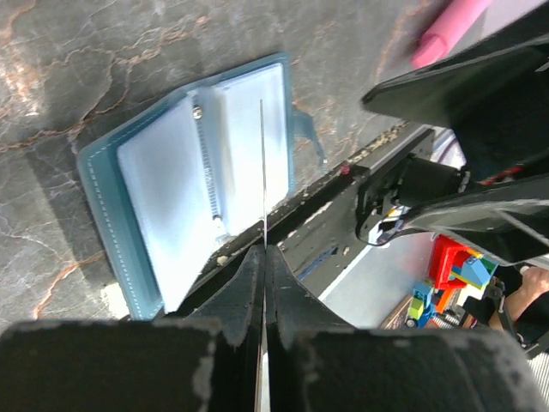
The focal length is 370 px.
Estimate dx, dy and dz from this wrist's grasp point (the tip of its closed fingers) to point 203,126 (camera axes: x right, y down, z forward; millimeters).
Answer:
(-34, -61, 49)

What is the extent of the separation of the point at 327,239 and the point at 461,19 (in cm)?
27.5

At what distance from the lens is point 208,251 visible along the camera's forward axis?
0.223 m

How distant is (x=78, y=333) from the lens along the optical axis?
33 millimetres

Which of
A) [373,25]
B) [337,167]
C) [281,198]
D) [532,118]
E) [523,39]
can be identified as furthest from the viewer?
[337,167]

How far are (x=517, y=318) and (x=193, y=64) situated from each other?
5.052ft

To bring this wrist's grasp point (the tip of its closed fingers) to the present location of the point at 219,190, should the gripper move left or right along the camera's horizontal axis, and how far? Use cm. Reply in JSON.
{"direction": "left", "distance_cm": 2.9}

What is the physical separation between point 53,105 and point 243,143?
0.102m

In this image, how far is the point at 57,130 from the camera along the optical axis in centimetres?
15.0

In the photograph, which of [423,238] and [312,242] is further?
[423,238]

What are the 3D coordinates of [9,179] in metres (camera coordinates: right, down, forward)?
(-0.103, -0.010, 0.143)

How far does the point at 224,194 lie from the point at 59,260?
0.094 m

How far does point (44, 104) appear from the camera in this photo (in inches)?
5.63

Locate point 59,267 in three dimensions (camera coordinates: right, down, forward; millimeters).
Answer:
(-100, 29, 170)

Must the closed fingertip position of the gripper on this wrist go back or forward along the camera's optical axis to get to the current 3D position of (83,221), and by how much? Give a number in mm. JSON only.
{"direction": "forward", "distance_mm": 23}

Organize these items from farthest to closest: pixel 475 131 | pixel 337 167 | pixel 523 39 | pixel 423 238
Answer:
pixel 423 238
pixel 337 167
pixel 475 131
pixel 523 39

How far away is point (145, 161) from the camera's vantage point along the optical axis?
15.2 centimetres

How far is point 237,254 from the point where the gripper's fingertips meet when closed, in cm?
14.6

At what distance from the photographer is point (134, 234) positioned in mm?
160

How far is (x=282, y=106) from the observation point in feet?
0.789

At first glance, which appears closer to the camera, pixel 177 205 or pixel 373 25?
pixel 177 205

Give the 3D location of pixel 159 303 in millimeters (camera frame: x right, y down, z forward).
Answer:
(-58, 49, 186)

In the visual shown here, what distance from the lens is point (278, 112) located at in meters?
0.238

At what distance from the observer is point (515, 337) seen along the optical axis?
1.292 meters

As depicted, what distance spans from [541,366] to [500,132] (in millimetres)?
1369

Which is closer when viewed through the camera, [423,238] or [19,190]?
[19,190]

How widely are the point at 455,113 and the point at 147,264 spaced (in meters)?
0.176
